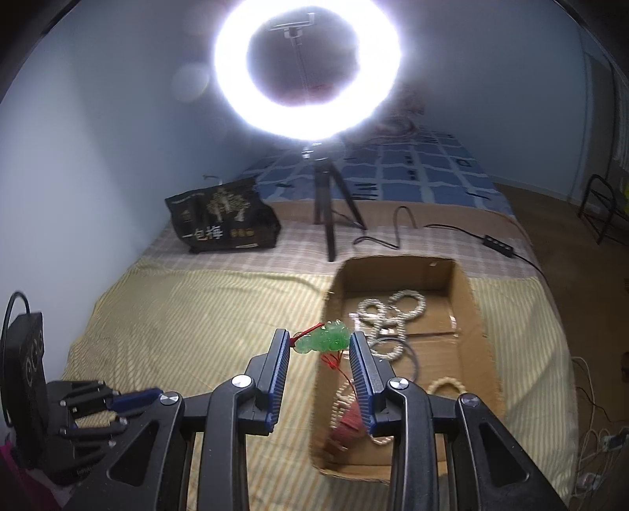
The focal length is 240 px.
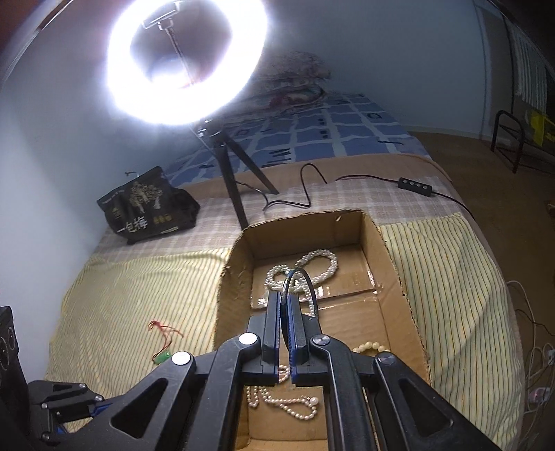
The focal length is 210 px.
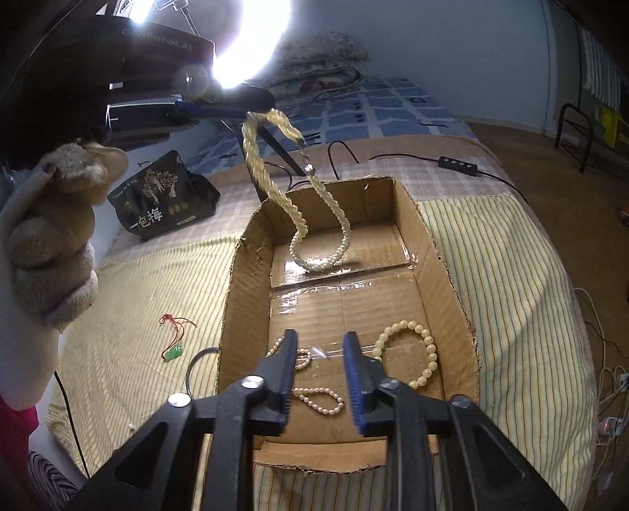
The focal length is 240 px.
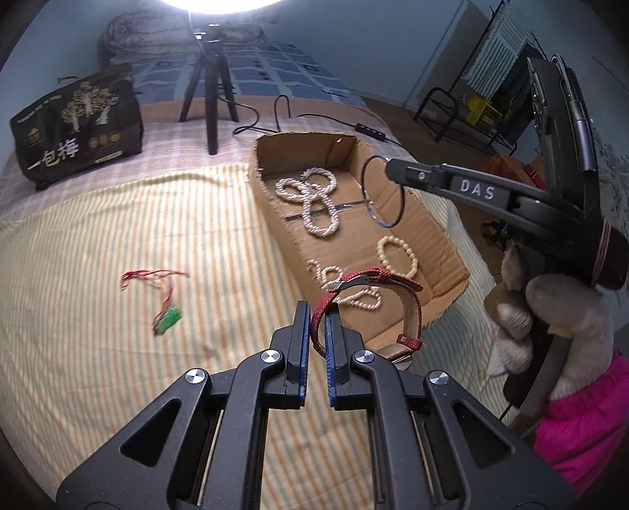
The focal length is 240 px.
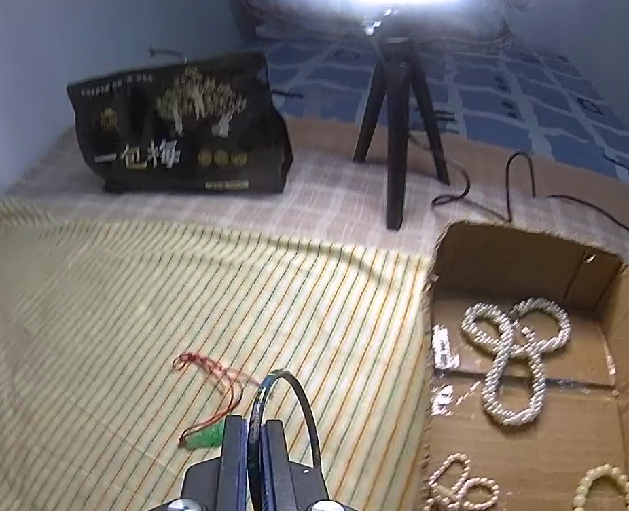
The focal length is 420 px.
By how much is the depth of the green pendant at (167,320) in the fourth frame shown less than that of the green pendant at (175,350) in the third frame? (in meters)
0.073

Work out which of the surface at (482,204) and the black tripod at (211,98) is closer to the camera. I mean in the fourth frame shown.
surface at (482,204)

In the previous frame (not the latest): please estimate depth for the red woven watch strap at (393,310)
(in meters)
0.252

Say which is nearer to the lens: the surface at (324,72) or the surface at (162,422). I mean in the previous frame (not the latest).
surface at (162,422)

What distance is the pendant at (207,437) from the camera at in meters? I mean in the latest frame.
0.236

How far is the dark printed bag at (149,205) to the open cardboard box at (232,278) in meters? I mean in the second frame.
0.289

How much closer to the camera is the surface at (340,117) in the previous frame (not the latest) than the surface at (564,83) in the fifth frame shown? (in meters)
0.402

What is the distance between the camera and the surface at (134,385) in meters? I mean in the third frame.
0.238

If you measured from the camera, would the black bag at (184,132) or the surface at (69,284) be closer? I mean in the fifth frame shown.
surface at (69,284)

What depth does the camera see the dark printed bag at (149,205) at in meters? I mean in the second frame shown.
0.389

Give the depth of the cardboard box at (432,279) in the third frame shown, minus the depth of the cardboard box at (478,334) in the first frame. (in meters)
-0.032

